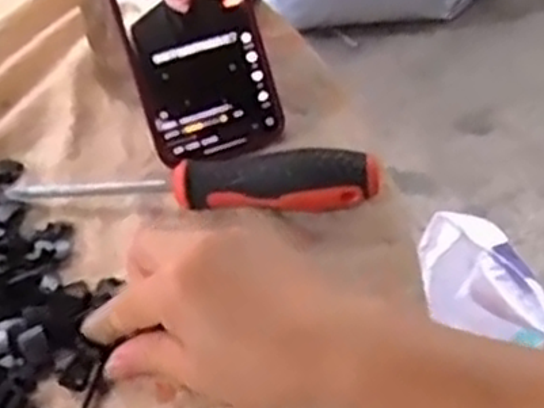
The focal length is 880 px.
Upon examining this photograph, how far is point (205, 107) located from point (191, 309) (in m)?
0.17

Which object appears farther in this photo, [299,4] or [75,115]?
[299,4]

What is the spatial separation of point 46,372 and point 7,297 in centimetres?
4.7

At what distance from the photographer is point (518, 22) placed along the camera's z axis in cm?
156.1

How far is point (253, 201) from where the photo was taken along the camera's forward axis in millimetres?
468

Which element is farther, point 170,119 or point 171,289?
point 170,119

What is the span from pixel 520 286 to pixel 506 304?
20mm

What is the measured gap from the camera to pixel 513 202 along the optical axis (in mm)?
1368

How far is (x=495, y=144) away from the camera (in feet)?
4.77

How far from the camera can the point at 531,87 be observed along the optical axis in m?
1.54

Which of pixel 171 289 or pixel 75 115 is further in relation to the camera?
pixel 75 115

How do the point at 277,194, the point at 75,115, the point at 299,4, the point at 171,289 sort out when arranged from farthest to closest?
the point at 299,4 → the point at 75,115 → the point at 277,194 → the point at 171,289

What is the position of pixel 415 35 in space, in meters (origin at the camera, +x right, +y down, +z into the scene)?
(0.269, -0.314, 1.628)

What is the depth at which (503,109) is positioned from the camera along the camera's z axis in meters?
1.49

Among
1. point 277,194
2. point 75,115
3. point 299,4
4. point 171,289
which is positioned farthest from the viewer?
point 299,4

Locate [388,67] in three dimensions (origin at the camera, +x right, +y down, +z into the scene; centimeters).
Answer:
(21.6, -25.3, 161.6)

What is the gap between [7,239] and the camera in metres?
0.47

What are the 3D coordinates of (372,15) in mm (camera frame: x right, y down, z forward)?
(184, -345, 1595)

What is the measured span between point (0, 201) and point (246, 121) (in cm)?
14.2

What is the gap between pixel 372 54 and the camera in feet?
5.32

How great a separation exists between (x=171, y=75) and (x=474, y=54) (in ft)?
3.91

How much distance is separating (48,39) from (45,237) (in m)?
0.18

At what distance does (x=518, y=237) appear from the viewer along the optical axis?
1.34 meters
